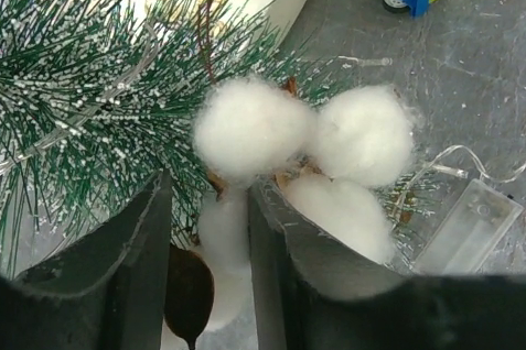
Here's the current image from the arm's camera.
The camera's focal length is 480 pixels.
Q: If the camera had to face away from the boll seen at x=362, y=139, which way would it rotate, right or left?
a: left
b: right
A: a
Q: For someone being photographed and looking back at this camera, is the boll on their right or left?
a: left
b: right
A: a
